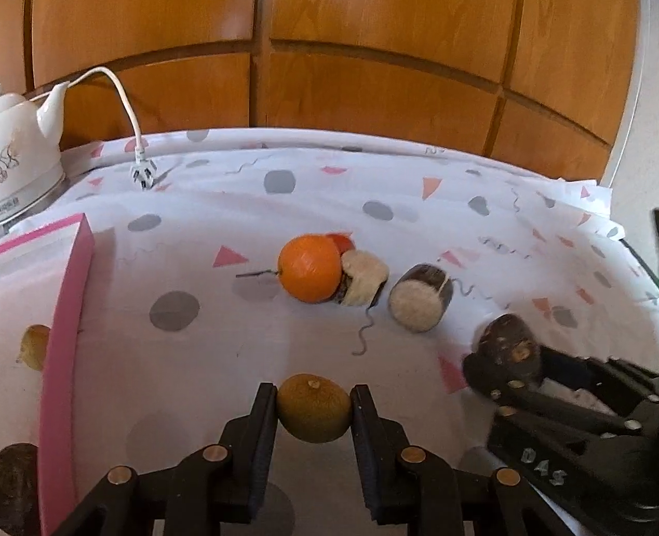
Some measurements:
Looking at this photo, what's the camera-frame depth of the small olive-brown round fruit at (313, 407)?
approx. 100 millimetres

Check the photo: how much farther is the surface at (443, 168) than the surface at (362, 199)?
approx. 117 millimetres

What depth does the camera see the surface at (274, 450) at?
approx. 116 millimetres

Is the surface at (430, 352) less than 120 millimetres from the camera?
no

